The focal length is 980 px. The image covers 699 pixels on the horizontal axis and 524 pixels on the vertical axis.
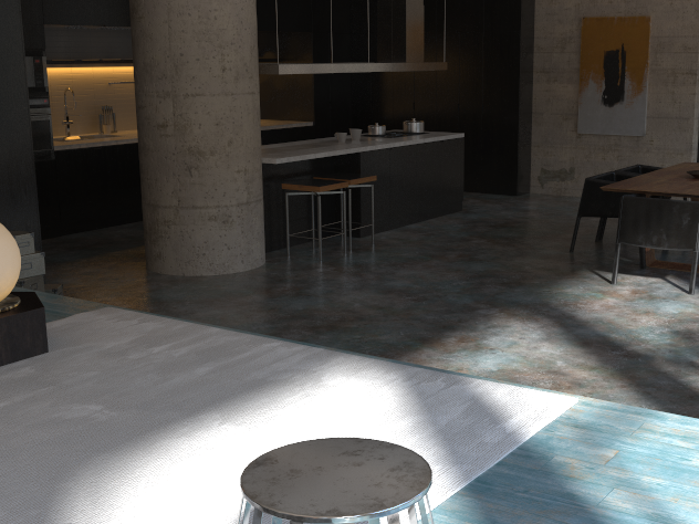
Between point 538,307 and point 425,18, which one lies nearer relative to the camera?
point 538,307

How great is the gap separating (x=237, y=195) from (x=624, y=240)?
3.34 metres

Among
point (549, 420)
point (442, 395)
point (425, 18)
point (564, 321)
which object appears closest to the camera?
point (549, 420)

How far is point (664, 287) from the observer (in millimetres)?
7957

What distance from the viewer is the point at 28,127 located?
709cm

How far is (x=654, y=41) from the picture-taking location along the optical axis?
1214 cm

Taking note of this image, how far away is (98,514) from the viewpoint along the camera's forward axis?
3185mm

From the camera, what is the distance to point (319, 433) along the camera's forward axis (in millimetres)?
3811

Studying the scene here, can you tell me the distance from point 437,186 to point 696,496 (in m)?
8.45

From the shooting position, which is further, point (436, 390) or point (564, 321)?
point (564, 321)

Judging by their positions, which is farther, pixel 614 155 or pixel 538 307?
pixel 614 155

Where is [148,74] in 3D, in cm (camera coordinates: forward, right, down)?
(844, -168, -158)

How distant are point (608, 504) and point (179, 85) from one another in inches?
240

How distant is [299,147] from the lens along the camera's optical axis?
10154mm

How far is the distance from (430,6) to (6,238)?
31.8 feet

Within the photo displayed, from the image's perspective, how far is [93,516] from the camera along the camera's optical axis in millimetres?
3170

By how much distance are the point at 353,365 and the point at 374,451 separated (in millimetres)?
2204

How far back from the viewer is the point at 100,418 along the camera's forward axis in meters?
4.02

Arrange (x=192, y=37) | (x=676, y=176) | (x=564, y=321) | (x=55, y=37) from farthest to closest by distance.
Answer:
1. (x=55, y=37)
2. (x=676, y=176)
3. (x=192, y=37)
4. (x=564, y=321)

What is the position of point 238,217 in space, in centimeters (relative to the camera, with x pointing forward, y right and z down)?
(870, -97, -39)

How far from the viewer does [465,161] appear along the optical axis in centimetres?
1359

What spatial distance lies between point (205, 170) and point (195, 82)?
74cm

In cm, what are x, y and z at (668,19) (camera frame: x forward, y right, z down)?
(1199, 396, -302)
